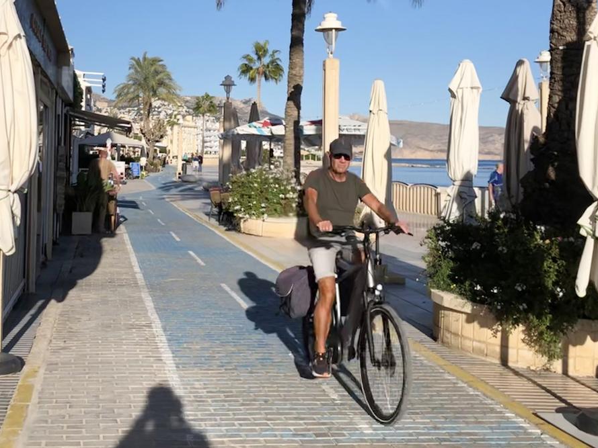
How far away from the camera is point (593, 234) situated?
586 centimetres

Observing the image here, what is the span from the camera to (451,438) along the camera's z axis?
18.5 feet

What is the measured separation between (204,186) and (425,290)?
91.2 ft

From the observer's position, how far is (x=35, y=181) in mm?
10525

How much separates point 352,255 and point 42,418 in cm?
250

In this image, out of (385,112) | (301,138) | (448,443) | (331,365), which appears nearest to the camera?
(448,443)

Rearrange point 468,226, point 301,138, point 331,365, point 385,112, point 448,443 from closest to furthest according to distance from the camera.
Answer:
point 448,443 < point 331,365 < point 468,226 < point 385,112 < point 301,138

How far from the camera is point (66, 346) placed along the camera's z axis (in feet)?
26.4

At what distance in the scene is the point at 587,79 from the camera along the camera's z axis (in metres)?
6.01

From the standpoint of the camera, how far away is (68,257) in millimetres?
15205

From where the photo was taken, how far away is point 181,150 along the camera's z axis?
6769 cm

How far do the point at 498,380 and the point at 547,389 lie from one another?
41 centimetres

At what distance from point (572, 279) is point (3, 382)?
4708 millimetres

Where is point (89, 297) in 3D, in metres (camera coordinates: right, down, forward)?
(-2.69, 0.94, 10.94)

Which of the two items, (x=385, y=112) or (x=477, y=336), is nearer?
(x=477, y=336)

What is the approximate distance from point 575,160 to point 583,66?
3678mm

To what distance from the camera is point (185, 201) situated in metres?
34.9

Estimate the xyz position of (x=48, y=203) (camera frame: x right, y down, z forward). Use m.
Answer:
(-4.16, -0.35, 14.10)

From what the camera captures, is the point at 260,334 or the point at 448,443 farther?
the point at 260,334

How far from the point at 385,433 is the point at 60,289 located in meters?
7.00

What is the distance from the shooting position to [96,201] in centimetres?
1984

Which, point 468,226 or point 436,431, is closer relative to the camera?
point 436,431

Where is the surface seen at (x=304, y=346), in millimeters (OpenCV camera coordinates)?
(44, 1028, 7161)
